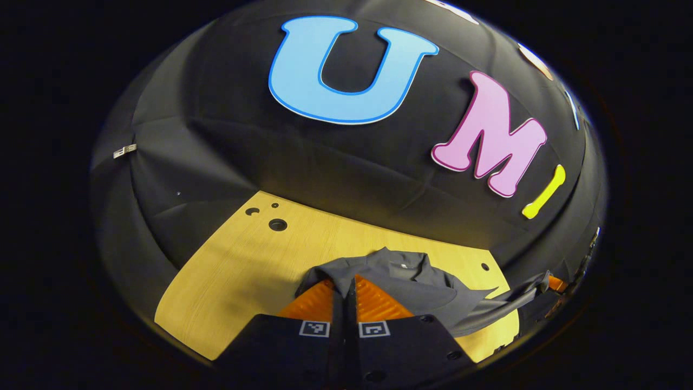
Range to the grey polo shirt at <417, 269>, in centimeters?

44.1

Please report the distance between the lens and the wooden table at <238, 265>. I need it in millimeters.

306

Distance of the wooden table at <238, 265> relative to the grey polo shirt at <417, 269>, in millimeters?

470

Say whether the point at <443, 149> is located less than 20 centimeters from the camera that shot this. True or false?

false

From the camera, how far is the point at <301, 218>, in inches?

20.2

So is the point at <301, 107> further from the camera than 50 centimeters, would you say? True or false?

false

